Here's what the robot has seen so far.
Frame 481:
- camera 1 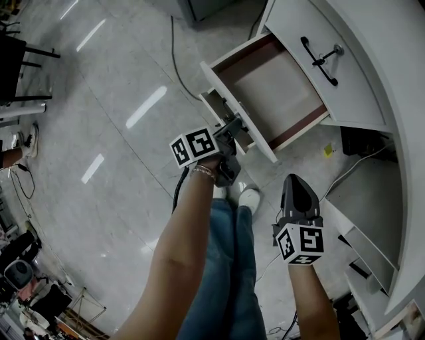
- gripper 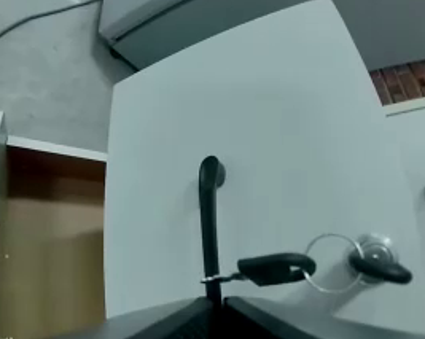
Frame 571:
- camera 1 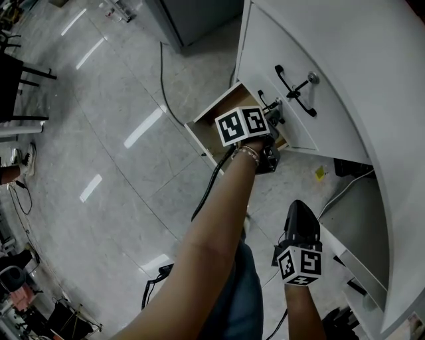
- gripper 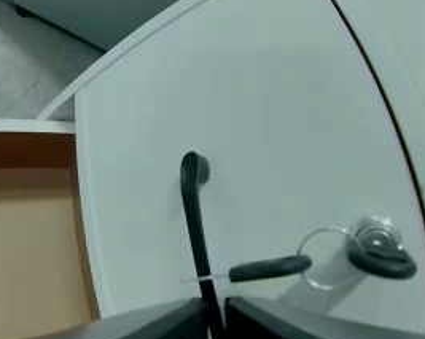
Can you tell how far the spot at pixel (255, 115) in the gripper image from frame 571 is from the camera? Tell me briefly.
Roughly 4 in.
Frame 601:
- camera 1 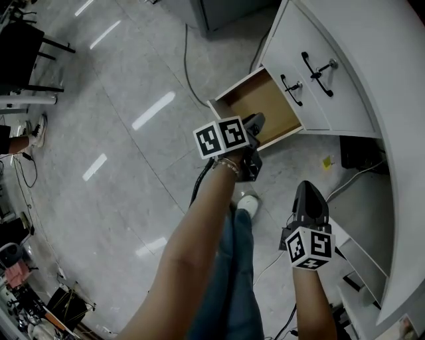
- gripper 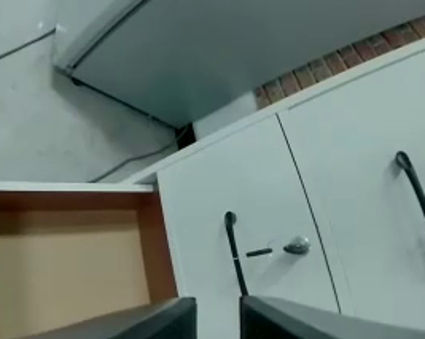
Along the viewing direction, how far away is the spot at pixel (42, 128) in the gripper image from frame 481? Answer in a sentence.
The camera is 15 in from the spot at pixel (42, 128) in the gripper image from frame 481.
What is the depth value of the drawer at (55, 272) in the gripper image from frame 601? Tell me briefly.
It's about 12 in away.
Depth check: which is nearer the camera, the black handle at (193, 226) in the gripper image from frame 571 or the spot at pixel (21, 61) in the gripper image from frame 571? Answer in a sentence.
The black handle at (193, 226) in the gripper image from frame 571 is the nearer one.
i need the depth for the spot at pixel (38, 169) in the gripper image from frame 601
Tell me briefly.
Its depth is about 17 in.
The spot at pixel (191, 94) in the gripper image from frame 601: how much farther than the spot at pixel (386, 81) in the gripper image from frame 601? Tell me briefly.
22 in, approximately.
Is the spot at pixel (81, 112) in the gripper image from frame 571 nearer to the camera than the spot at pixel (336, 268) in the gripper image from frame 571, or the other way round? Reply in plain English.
Going with the spot at pixel (336, 268) in the gripper image from frame 571.
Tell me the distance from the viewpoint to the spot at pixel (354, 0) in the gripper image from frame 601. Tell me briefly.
Looks like 20 in.
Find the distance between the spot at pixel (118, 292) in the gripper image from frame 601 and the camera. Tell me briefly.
About 14 in from the camera.
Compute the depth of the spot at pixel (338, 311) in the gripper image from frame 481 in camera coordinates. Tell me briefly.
4 in from the camera.
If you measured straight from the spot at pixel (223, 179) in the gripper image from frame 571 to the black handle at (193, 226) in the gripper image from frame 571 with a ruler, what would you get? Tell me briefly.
Straight line: 1 in.
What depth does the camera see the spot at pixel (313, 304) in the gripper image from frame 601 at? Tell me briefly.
Roughly 8 in from the viewpoint.
